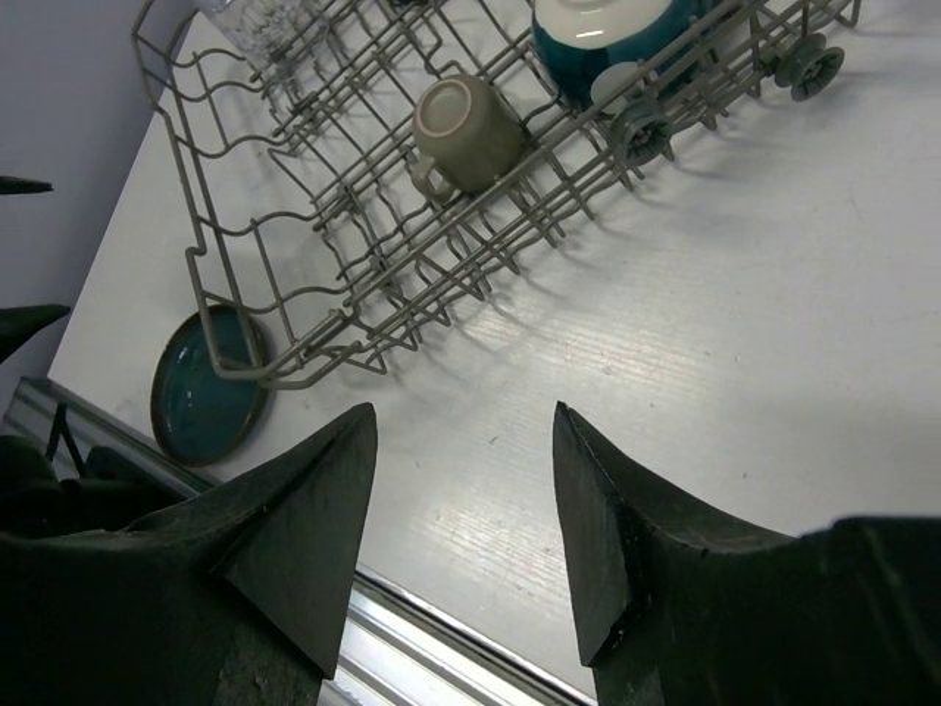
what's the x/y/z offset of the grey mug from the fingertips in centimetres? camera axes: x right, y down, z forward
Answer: (-0.3, -15.3, 20.8)
